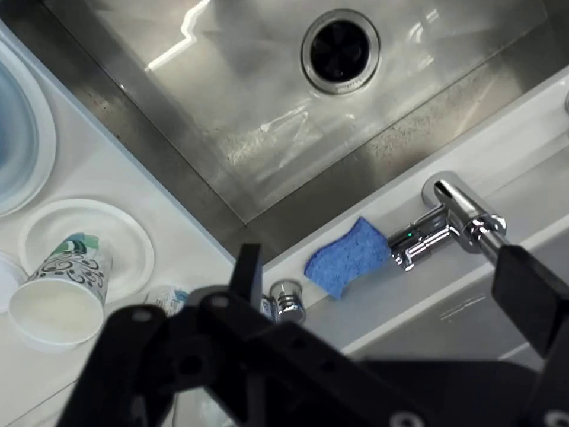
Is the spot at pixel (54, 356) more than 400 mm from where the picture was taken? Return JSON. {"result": true}
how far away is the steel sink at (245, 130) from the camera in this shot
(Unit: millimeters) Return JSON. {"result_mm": 664}
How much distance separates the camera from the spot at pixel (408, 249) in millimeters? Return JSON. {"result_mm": 527}
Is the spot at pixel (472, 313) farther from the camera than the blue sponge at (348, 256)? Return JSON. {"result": false}
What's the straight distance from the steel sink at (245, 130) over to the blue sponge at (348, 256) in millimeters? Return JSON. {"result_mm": 251}
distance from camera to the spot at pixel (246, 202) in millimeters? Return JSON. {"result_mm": 721}
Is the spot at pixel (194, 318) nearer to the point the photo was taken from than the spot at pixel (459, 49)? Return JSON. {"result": true}
